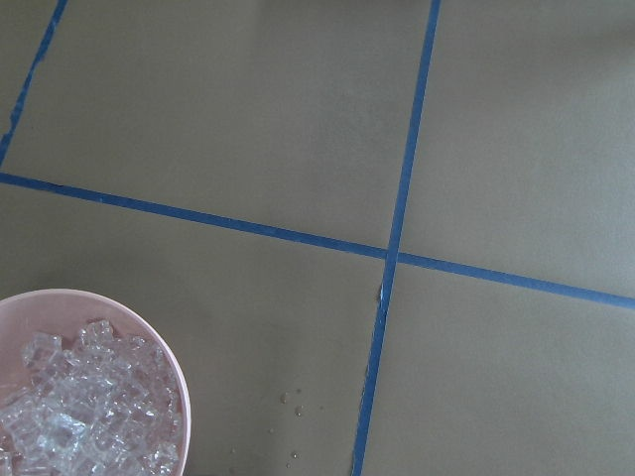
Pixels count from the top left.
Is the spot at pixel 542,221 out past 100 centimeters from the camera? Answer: no
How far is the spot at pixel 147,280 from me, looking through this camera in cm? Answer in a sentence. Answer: From the look of it, the spot at pixel 147,280 is 43.3 centimeters from the camera.
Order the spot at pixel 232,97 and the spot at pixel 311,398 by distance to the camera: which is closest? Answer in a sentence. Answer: Out of the spot at pixel 232,97 and the spot at pixel 311,398, closest to the camera is the spot at pixel 311,398.
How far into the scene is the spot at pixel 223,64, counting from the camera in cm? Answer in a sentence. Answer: The spot at pixel 223,64 appears at a camera distance of 48.8 centimeters.
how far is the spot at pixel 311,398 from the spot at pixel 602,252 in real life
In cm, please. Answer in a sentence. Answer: The vector from the spot at pixel 602,252 to the spot at pixel 311,398 has a length of 31.6 centimeters.
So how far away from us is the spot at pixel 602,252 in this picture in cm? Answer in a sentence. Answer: In this image, the depth of the spot at pixel 602,252 is roughly 45.0 centimeters.
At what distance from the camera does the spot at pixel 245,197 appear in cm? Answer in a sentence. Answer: The estimated depth of the spot at pixel 245,197 from the camera is 45.4 centimeters.
